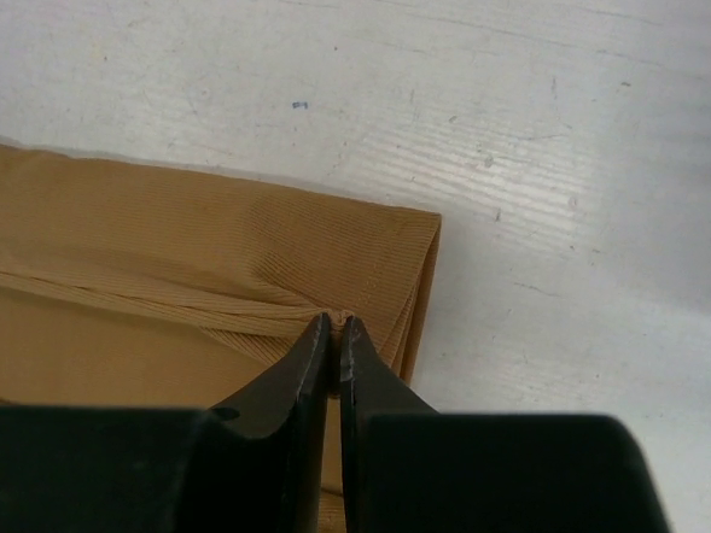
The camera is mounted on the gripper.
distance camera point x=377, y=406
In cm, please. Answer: 8.0 cm
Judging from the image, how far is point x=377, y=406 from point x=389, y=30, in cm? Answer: 16.7 cm
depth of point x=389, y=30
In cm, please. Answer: 19.5 cm
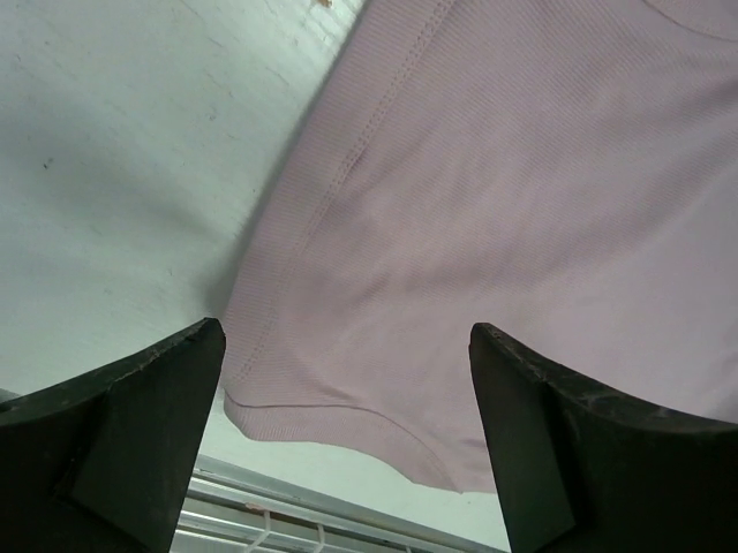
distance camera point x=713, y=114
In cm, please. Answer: 21.0 cm
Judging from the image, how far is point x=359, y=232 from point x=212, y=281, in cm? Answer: 6.6 cm
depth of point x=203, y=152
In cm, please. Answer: 16.5 cm
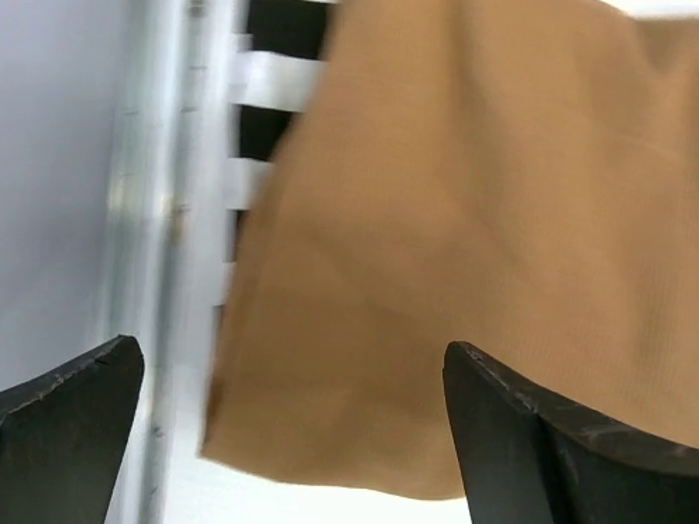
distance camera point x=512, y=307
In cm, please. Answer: 19.3 cm
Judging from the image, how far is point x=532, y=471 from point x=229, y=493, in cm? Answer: 18.4 cm
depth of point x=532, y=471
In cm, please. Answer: 9.0 cm
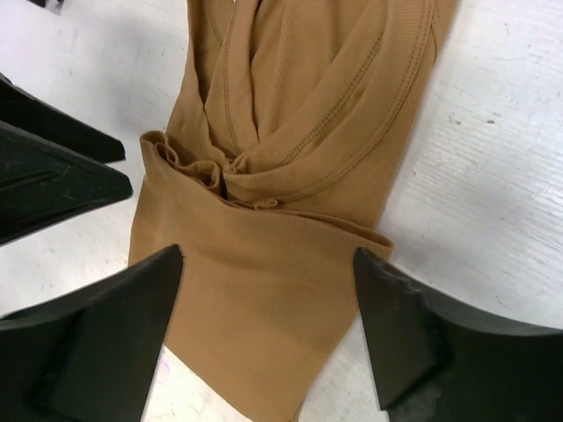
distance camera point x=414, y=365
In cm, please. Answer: 7.8 cm
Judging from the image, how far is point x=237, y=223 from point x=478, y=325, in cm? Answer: 18.4 cm
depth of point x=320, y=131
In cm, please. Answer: 22.0 cm
